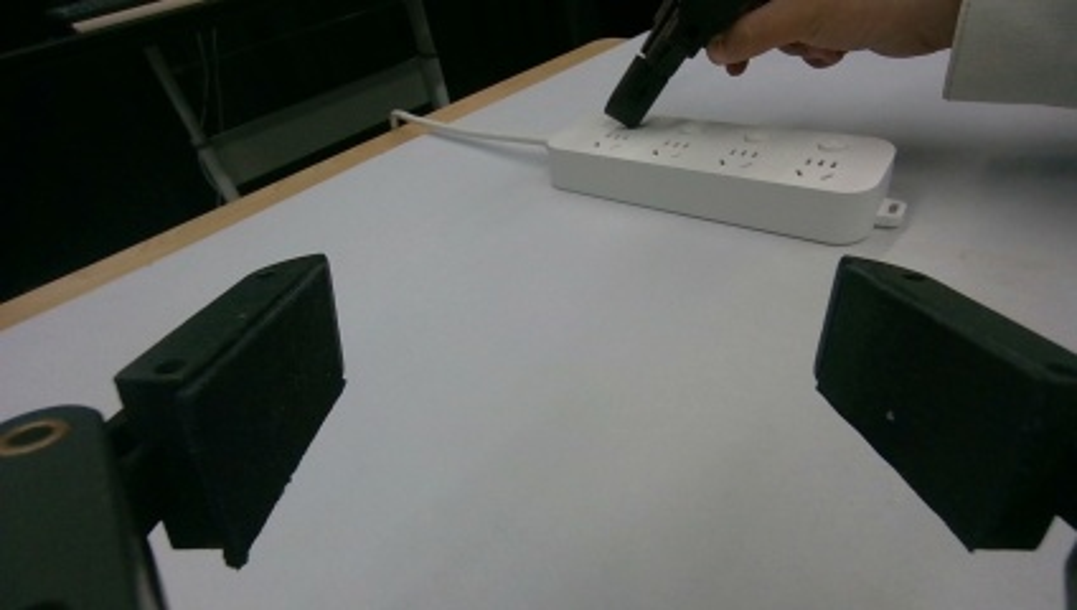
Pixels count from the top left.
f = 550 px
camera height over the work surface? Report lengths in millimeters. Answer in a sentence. It's 179 millimeters up.
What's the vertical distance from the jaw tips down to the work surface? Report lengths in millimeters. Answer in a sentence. The tips are 107 millimeters up.
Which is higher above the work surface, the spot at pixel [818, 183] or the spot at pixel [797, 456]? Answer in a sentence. It's the spot at pixel [818, 183].
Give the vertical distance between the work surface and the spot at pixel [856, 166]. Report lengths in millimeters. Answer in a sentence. Its height is 31 millimeters.
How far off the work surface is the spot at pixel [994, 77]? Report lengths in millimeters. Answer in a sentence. Its height is 55 millimeters.
